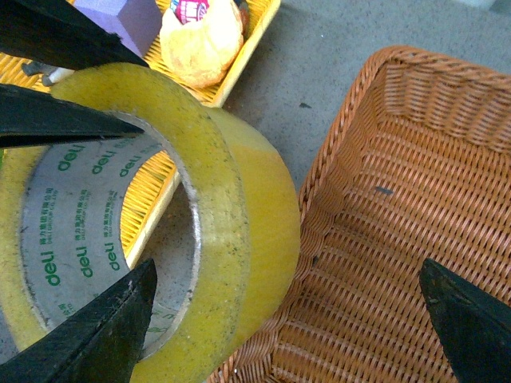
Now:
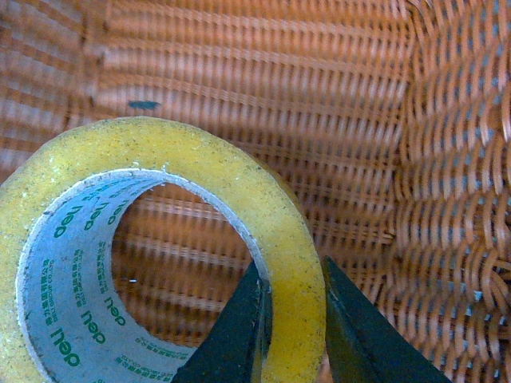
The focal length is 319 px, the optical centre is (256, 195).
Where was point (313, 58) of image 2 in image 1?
[491, 194]
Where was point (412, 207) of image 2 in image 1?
out of view
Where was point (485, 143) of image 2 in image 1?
out of view
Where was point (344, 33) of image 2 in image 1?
out of view
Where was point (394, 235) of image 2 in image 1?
out of view
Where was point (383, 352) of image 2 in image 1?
on the gripper
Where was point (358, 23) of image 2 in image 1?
out of view
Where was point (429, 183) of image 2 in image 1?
out of view
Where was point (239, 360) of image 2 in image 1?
on the gripper
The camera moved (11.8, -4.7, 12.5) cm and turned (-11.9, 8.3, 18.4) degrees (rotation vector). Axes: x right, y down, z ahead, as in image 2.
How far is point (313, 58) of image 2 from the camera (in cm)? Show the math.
In image 1: (491, 194)
Lens distortion: small
With the camera's turn undone = (491, 194) rotated by (11.9, -8.3, -18.4) degrees = (413, 66)
Disparity in x = 413 - 313 = 100 px
Pixels from centre = 413 - 256 = 157 px
Depth = (focal length * move right - pixels from centre * move ahead) / disparity = (319 * 11.8 - 157 * 12.5) / 100 = (3764.2 - 1962.5) / 100 = 1801.7 / 100 = 18.0 cm
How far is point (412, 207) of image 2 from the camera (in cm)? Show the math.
In image 1: out of view, so can't triangulate
Depth ≈ 15.4 cm
